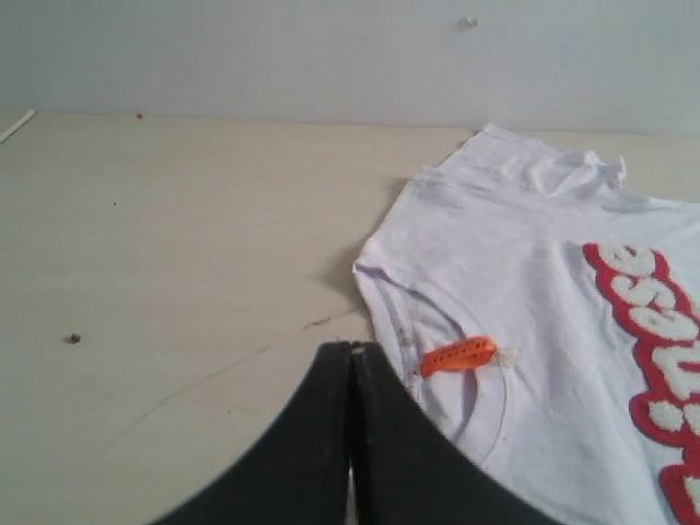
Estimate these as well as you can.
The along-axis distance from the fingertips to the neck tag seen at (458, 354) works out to 19.2 centimetres.
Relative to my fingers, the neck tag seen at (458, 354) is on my right.
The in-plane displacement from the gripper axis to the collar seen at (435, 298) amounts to 6.5 centimetres right and 11.2 centimetres down.
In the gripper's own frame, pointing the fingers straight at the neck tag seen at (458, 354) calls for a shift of 6.8 centimetres right and 11.6 centimetres down.
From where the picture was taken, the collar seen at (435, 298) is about 40.6 centimetres away.
